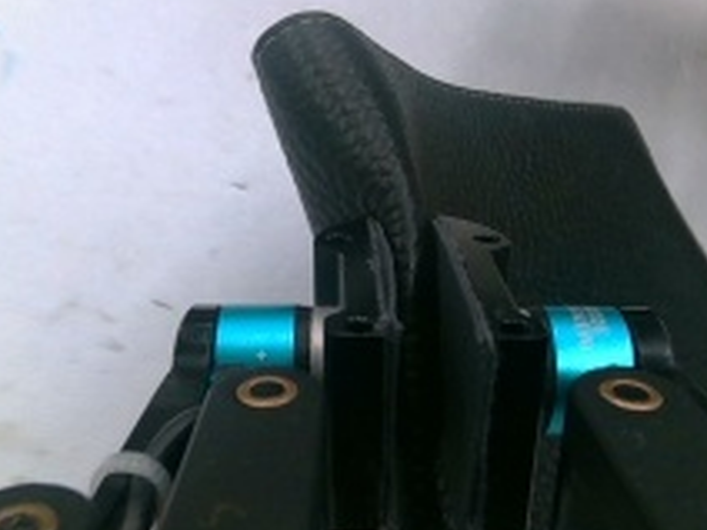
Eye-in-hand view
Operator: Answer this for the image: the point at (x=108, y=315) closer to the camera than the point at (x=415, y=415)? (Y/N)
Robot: N
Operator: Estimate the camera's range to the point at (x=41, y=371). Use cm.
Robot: About 15.7 centimeters
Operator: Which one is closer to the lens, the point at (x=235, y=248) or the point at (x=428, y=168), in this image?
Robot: The point at (x=428, y=168)
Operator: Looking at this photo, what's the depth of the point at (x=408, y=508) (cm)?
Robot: About 10.0 centimeters
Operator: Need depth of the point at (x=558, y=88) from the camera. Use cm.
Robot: About 23.7 centimeters
